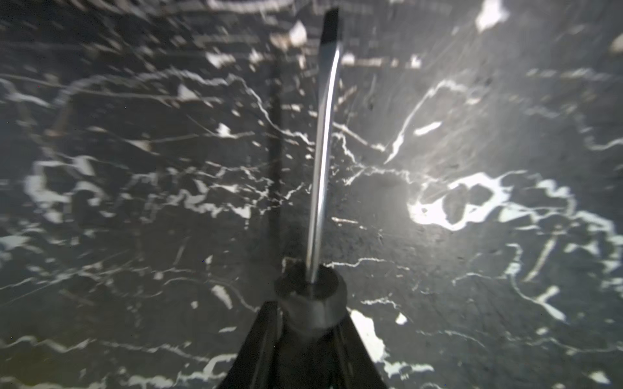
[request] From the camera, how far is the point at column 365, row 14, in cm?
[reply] 8.6 centimetres
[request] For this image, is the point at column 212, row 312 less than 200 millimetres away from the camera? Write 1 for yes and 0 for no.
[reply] 1
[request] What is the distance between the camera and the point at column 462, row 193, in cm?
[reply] 9.9 centimetres
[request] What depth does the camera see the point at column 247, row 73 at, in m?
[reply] 0.093 metres
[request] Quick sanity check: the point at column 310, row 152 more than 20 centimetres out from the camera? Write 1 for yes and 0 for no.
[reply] 0
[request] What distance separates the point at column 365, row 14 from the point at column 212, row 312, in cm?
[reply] 15.2 centimetres
